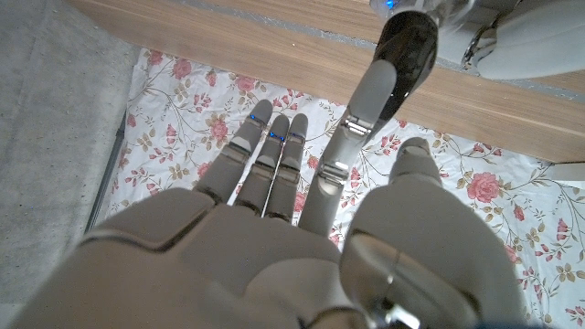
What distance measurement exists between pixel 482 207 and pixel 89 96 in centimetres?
114.6

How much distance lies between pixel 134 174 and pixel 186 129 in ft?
0.69

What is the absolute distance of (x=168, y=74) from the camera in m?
0.63

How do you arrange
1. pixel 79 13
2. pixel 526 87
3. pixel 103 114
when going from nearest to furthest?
pixel 526 87 → pixel 79 13 → pixel 103 114

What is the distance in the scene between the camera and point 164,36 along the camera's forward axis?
1.662 feet

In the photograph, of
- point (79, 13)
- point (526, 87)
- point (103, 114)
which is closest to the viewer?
point (526, 87)

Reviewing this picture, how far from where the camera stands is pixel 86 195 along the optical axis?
0.65 m

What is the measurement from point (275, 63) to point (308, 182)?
1.010 feet

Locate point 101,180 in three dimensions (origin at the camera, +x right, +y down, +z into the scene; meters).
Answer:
(-0.646, 0.028, 0.672)

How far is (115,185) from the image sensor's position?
644 millimetres

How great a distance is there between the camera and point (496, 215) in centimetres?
56.7

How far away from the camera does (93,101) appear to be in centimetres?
59.0

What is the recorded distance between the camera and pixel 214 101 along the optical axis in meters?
0.63

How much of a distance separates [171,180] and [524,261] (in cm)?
105.0

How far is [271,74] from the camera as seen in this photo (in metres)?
0.54

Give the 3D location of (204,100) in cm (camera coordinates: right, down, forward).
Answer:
(-28.4, -20.1, 62.8)

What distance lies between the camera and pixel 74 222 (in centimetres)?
63.9

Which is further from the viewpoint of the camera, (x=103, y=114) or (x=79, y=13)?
(x=103, y=114)

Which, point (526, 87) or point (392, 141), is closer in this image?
point (526, 87)

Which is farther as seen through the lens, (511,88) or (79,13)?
(79,13)

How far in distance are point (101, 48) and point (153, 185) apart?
38.0 centimetres

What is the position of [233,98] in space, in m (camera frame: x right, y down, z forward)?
(-0.192, -0.207, 0.622)

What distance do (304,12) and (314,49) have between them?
83mm
